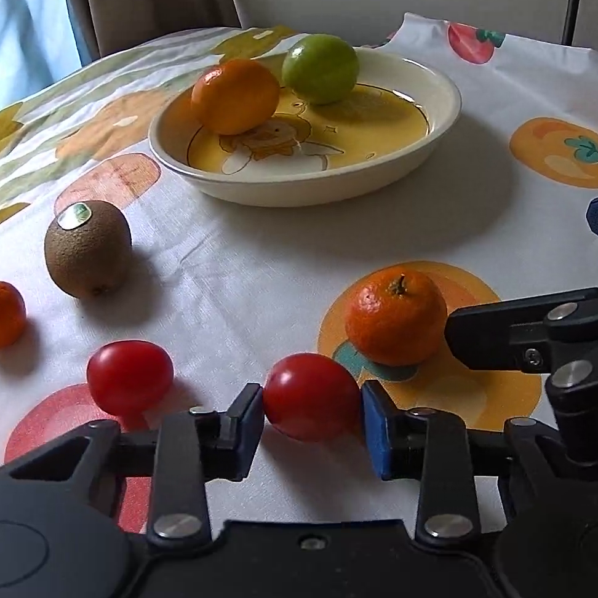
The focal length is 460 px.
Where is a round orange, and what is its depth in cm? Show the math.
Pixel: (398, 311)
Edges: (387, 364), (405, 268)
Size in pixels = √((405 - 387)² + (364 - 268)²) = 98 px
Real size ≈ 3.7 cm
Depth = focal length · real size / size in pixels = 460 · 3.7 / 98 = 17.4 cm
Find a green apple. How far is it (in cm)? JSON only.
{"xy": [319, 70], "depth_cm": 29.5}
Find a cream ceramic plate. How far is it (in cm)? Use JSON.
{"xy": [357, 145], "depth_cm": 27.7}
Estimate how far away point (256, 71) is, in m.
0.28
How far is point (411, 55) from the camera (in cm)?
39.6
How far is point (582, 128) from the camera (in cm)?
28.9
